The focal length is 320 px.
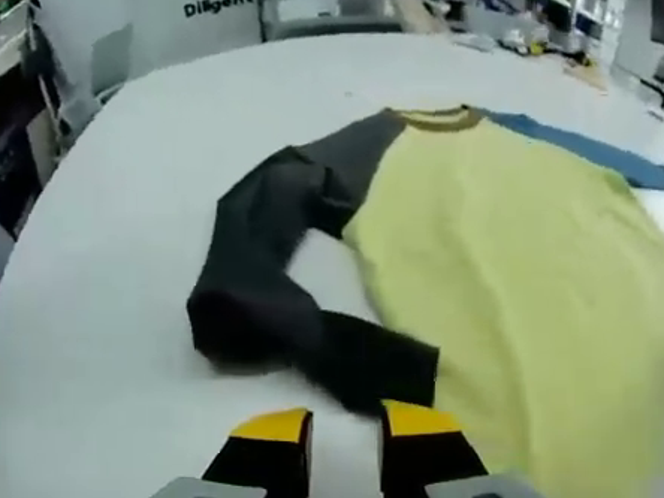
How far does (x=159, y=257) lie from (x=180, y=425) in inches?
4.98

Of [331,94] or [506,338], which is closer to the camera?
[506,338]

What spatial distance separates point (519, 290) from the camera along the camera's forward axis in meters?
0.173

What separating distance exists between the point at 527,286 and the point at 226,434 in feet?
0.640

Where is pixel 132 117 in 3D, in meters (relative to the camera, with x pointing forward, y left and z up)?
(0.446, 0.354, 0.234)

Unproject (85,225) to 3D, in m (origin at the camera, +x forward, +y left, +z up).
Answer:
(0.248, 0.247, 0.027)

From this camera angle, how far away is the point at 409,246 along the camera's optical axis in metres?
0.203

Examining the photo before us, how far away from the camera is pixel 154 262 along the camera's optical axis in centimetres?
21.1

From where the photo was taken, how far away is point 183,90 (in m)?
0.508

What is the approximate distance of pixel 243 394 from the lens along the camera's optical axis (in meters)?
0.147

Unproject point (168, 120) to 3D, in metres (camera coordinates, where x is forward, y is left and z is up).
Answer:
(0.403, 0.245, 0.193)

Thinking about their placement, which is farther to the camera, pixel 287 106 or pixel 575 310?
pixel 287 106

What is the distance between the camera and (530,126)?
355mm

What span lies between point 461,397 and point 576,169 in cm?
29.9

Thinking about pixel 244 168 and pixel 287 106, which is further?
pixel 287 106

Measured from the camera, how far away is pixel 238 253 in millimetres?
180

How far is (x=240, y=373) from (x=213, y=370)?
0.016 meters

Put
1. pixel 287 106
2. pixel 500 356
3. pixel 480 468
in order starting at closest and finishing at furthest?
pixel 480 468 → pixel 500 356 → pixel 287 106

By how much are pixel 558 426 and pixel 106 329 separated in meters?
0.279

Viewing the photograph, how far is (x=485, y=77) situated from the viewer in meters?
0.524

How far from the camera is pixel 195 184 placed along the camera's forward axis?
0.275 metres

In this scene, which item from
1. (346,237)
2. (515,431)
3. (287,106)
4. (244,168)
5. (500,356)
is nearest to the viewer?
(515,431)

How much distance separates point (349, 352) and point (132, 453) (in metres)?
0.133
